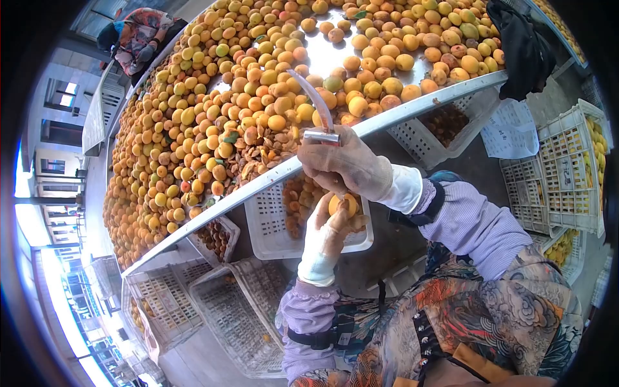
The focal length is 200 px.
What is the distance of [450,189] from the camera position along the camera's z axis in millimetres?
226

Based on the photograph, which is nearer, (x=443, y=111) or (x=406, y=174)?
(x=406, y=174)

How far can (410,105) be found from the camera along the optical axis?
0.29 meters

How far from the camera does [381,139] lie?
0.75 meters

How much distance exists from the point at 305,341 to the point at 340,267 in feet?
1.61

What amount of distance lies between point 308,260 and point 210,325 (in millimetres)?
743

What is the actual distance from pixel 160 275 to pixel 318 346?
2.640 feet

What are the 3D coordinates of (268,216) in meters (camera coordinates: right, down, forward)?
(-0.174, 0.066, 0.686)

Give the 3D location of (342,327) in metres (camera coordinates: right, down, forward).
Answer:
(0.043, 0.234, 0.300)

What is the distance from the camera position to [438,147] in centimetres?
44.9

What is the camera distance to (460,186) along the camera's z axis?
22.7cm

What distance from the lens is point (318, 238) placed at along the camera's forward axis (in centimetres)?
28.8

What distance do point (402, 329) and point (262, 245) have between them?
47.4cm

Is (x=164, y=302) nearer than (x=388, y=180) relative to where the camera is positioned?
No

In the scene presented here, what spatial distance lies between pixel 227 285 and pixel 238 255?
17.2 cm

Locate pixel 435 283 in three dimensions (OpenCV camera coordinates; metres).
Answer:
(0.226, 0.163, 0.306)

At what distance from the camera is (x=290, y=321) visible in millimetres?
286

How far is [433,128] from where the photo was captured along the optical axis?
60.3 centimetres

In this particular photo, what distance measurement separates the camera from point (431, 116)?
0.61 m

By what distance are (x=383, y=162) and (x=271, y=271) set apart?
2.450ft
